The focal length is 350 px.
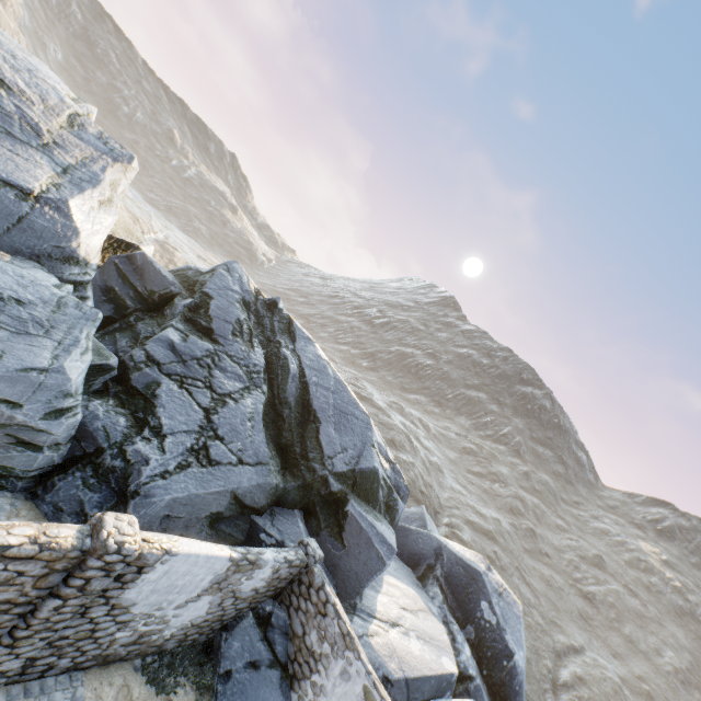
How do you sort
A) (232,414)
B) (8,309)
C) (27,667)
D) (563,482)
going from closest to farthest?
(27,667) → (8,309) → (232,414) → (563,482)

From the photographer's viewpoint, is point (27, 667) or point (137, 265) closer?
point (27, 667)

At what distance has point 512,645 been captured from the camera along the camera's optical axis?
14367 millimetres

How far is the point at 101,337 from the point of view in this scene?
13.9 m

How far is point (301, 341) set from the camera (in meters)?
16.2

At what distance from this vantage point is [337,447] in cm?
1380

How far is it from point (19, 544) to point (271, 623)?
704 cm

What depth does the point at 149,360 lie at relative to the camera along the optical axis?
1084 centimetres

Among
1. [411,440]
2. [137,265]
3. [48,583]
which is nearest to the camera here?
[48,583]

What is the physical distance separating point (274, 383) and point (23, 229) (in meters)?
8.89

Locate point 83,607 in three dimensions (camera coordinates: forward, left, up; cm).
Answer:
(575, 438, -422)

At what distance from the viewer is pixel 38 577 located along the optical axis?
4.90 m

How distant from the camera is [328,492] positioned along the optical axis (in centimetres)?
1255

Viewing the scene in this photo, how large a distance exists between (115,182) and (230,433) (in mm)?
11603

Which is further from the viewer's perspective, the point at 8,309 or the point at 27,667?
the point at 8,309

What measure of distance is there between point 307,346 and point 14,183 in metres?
10.7

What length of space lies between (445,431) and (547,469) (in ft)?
87.8

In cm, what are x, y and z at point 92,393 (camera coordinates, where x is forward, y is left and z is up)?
(1039, 765, -128)

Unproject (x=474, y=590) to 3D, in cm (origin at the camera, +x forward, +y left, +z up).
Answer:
(1588, -563, -1089)

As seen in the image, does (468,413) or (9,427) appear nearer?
(9,427)

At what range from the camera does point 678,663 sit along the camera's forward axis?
40.1m

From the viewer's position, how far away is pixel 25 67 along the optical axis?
13.1 m

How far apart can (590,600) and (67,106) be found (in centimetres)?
6336
